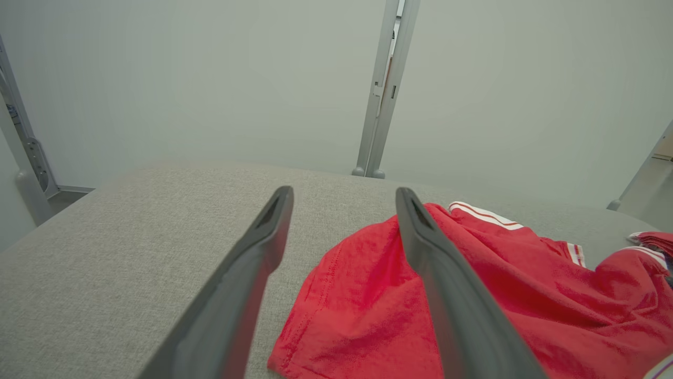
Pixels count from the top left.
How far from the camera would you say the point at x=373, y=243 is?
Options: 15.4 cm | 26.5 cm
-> 26.5 cm
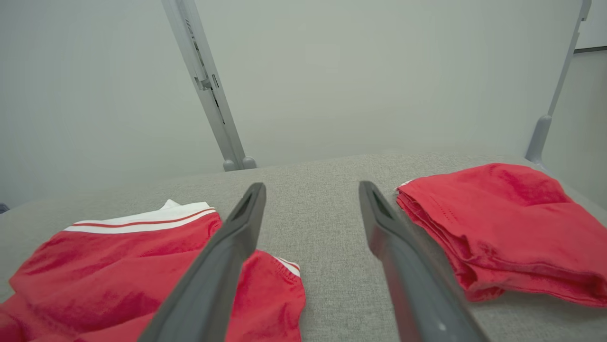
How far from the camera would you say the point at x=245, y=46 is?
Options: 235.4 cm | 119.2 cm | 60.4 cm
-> 60.4 cm
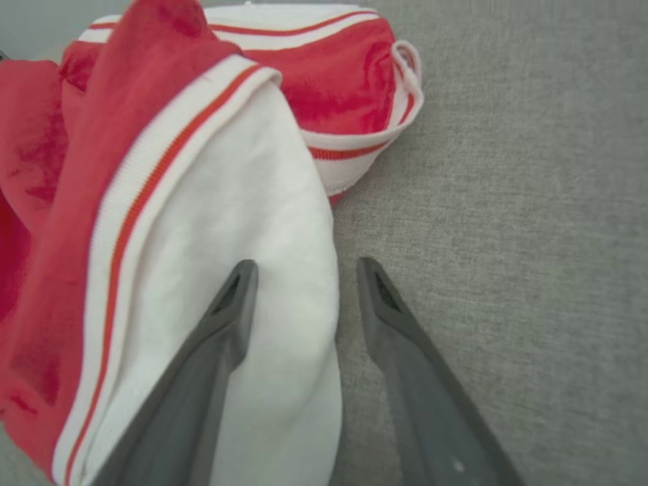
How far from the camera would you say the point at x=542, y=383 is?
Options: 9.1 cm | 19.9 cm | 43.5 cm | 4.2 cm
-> 9.1 cm
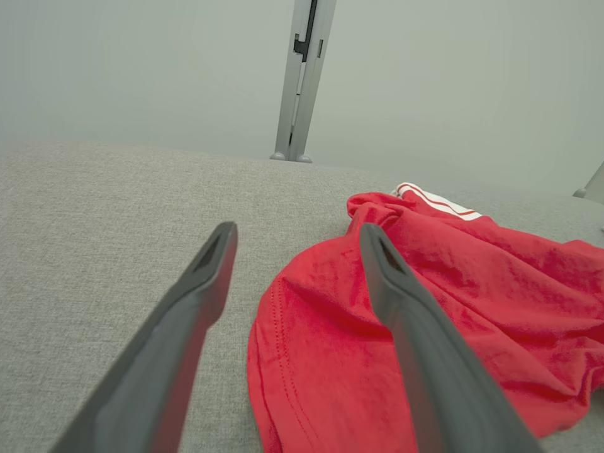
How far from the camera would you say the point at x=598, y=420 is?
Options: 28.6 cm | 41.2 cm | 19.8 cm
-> 19.8 cm
